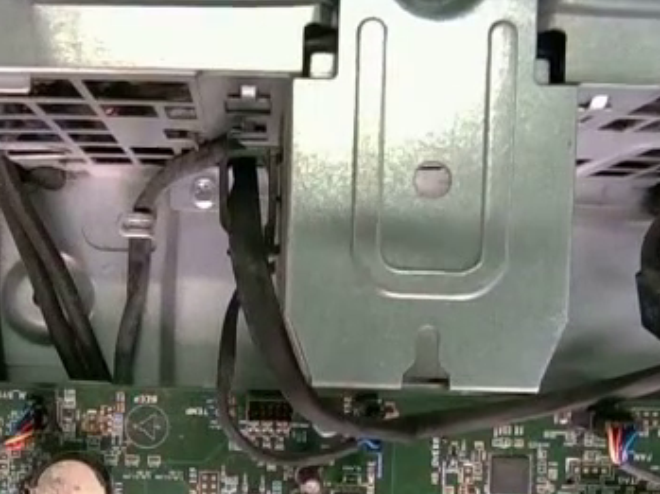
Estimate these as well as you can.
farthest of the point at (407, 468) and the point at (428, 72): the point at (407, 468)
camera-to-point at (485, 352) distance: 5.1 in
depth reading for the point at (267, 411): 8.0 in
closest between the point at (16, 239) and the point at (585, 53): the point at (585, 53)
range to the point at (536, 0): 5.4 in
